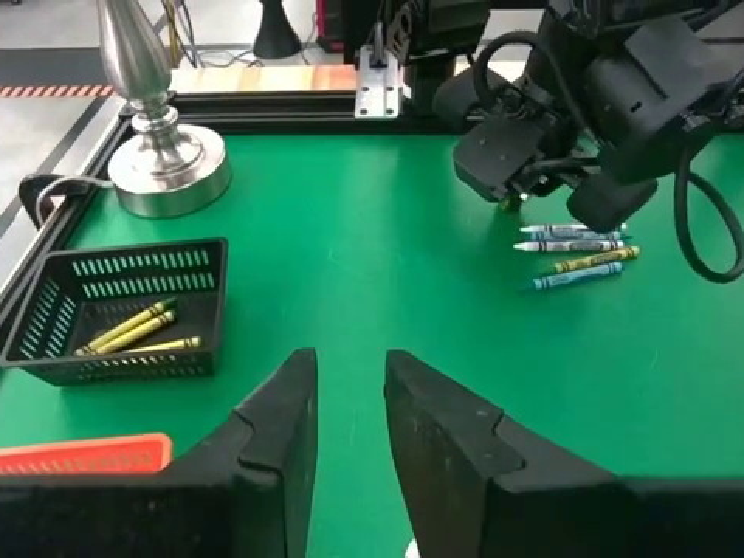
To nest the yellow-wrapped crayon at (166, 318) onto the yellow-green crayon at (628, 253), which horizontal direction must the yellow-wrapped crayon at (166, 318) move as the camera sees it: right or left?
right
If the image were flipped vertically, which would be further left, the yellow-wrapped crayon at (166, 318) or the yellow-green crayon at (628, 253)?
the yellow-wrapped crayon
